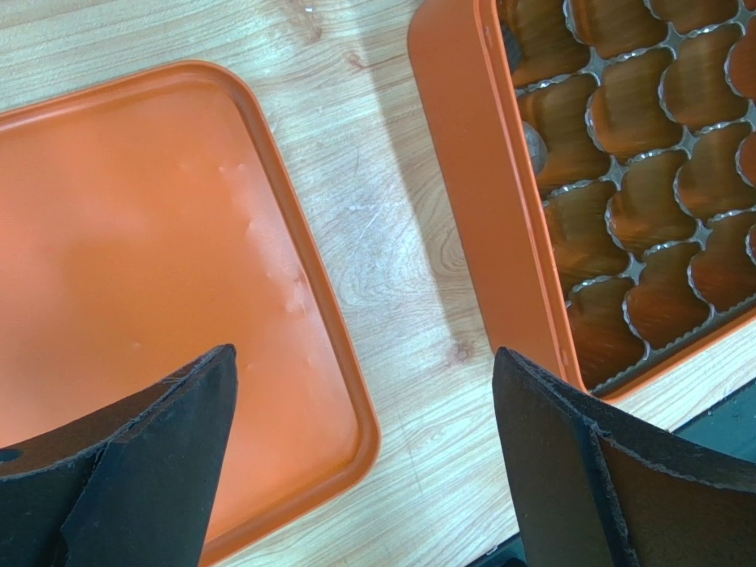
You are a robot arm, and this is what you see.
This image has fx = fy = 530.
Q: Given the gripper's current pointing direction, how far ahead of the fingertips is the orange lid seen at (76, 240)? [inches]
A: 2.2 inches
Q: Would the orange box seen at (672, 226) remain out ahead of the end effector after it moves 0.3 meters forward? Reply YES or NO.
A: NO
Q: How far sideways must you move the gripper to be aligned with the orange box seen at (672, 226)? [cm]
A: Right by 14.3 centimeters
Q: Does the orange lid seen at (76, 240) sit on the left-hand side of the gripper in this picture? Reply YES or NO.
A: YES
